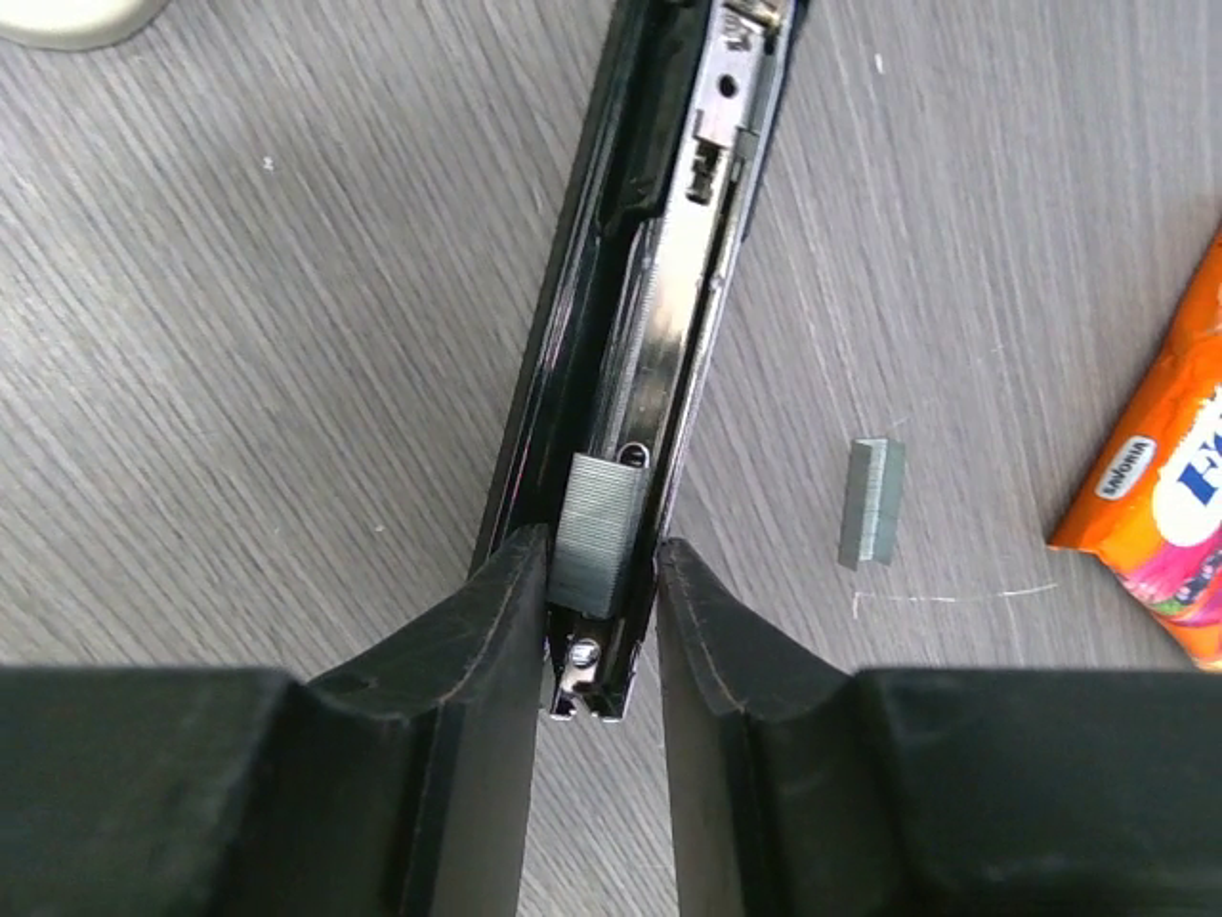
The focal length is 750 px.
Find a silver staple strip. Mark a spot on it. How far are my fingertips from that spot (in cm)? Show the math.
Where the fingertips would meet: pixel (599, 548), depth ~ 14.9 cm
Silver staple strip: pixel (596, 533), depth ~ 13.9 cm
Ahead = object depth - fingertip depth = 13.9 - 14.9 = -1.0 cm
Right of the fingertips ~ 0.0 cm
Down from the fingertips ~ -0.4 cm
Total distance = sqrt(ahead**2 + right**2 + down**2) = sqrt((-1.0)**2 + 0.0**2 + (-0.4)**2) = 1.1 cm
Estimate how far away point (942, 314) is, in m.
0.207
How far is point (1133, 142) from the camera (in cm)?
22.6
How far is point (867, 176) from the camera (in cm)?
18.5
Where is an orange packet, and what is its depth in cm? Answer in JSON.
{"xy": [1142, 514], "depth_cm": 23.3}
